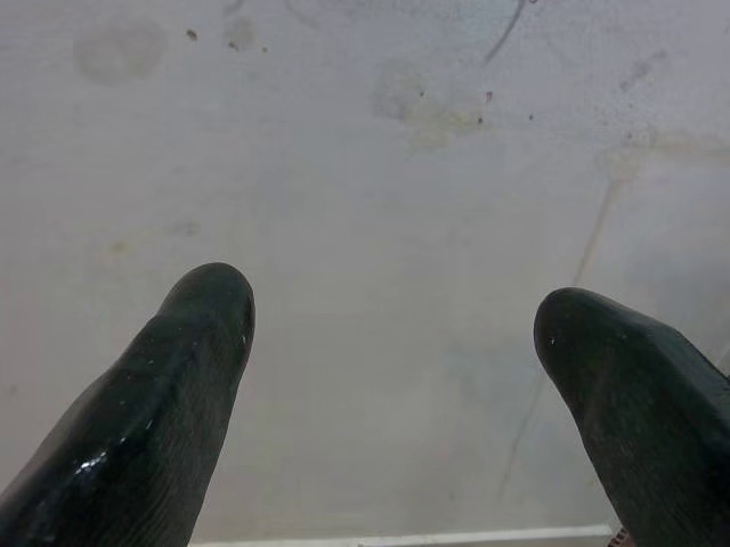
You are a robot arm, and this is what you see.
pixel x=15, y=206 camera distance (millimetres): 451
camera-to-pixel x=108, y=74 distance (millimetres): 412
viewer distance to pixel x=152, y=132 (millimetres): 440
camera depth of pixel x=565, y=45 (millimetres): 458
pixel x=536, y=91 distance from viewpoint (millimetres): 476
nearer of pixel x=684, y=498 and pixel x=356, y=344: pixel x=684, y=498
